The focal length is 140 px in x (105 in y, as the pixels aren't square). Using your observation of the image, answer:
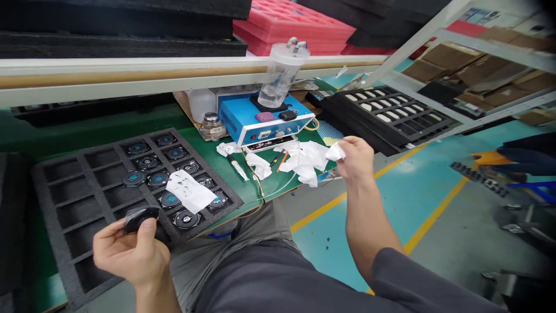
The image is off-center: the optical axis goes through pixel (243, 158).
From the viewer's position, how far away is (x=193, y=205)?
12.15 inches

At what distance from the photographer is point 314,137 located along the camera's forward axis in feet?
1.87

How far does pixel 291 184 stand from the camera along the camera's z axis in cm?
41.3

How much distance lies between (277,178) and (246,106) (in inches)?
11.56

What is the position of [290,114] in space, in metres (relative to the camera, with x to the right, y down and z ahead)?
(0.128, -0.160, 0.384)

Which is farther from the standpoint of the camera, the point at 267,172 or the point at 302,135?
the point at 302,135

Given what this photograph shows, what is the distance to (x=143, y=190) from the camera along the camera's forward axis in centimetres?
31.2

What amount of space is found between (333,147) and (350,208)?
0.642 feet

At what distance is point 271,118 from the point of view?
0.37 meters

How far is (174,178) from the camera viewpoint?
33.4 centimetres

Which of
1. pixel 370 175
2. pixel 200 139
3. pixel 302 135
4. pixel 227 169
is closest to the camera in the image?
pixel 370 175

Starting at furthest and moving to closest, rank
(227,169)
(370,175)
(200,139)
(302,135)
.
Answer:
(302,135) > (200,139) > (227,169) > (370,175)

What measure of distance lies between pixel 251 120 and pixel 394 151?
1.562 ft

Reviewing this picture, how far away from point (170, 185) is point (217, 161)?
0.15 meters

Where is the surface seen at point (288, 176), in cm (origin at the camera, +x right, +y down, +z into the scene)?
(14.0, 7.4, 44.2)

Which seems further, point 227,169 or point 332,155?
point 227,169

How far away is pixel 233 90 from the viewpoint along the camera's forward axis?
459 millimetres

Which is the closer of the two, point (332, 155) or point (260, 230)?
point (332, 155)

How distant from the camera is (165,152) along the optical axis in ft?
1.26

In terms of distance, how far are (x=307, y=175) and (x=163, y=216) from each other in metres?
0.40

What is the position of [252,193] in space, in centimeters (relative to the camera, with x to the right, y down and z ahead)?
(2.3, 13.0, 39.6)

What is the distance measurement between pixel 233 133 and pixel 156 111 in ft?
1.10

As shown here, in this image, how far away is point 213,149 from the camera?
0.45 meters
